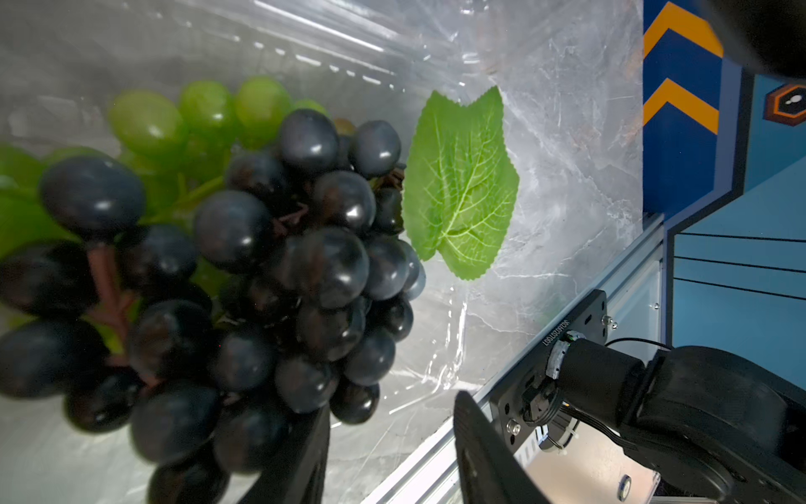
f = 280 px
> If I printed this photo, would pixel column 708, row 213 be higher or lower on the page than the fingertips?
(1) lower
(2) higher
2
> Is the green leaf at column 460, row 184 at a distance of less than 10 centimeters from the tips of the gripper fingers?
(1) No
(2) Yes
2
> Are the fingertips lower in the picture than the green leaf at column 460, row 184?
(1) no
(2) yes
2
